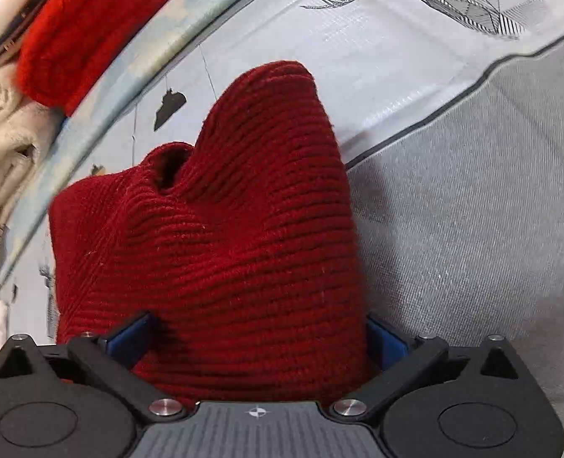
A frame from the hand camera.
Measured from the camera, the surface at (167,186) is 15 cm away.
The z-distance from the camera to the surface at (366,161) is 18 cm.
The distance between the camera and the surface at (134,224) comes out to 14 cm.
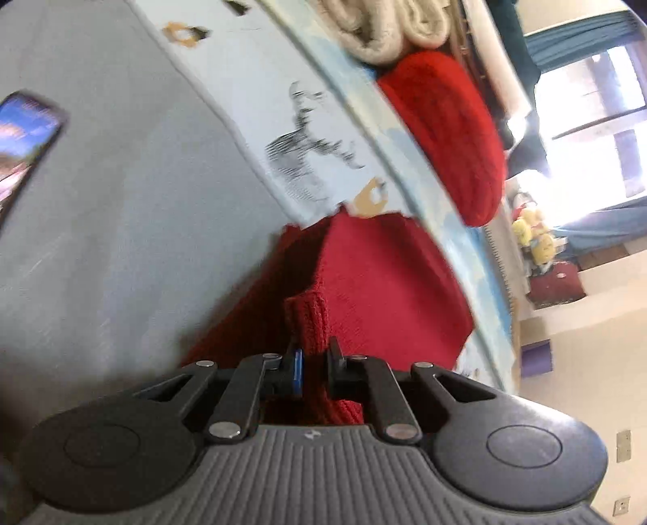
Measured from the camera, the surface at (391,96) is 76 cm away.
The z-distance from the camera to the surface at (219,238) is 26 cm.
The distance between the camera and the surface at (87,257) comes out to 17 cm.
